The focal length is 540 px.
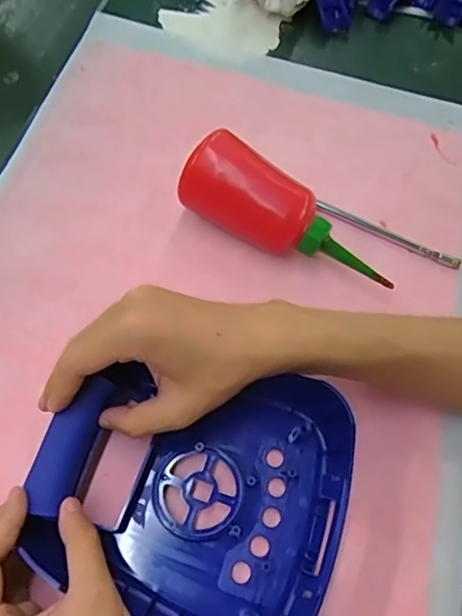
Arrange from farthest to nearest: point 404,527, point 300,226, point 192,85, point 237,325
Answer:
point 192,85 > point 300,226 > point 404,527 > point 237,325

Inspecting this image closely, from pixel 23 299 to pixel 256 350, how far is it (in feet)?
0.612

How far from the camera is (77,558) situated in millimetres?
282

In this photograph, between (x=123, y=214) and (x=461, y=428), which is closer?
(x=461, y=428)

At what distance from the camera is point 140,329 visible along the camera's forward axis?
28.9 centimetres

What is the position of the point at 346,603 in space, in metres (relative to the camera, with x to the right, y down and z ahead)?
(0.070, 0.179, 0.329)

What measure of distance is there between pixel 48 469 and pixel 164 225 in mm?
208

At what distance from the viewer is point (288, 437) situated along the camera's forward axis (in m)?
0.362

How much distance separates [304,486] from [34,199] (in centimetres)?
30.1

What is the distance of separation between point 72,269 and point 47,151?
116 millimetres

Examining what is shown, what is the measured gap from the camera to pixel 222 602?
0.318 m

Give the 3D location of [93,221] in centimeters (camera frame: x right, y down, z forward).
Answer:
(-11.1, -7.0, 43.5)

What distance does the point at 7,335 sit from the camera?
15.04 inches

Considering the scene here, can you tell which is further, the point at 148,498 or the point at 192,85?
the point at 192,85

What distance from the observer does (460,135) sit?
493 millimetres

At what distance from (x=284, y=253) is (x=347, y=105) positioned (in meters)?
0.178

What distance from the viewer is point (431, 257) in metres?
0.438

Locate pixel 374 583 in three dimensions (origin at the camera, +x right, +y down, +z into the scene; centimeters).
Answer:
(8.9, 17.0, 33.5)

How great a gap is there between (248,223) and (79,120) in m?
0.187

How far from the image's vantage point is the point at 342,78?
1.673ft

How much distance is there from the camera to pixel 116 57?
19.60 inches

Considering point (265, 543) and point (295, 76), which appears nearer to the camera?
point (265, 543)

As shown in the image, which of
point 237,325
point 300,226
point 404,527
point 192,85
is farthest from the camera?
point 192,85
